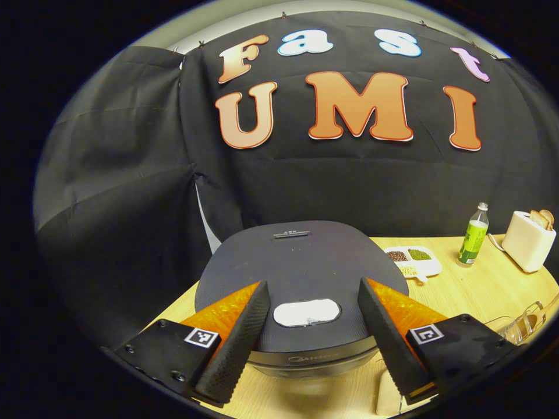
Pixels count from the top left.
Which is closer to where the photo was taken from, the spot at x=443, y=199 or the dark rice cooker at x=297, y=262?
dark rice cooker at x=297, y=262
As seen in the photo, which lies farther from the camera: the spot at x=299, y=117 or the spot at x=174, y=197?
spot at x=174, y=197
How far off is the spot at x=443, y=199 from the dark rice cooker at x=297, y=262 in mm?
653
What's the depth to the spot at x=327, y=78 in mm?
501
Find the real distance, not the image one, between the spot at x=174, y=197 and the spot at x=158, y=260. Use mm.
346
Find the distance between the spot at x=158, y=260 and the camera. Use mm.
716
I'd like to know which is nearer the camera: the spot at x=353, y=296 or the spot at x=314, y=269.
spot at x=353, y=296
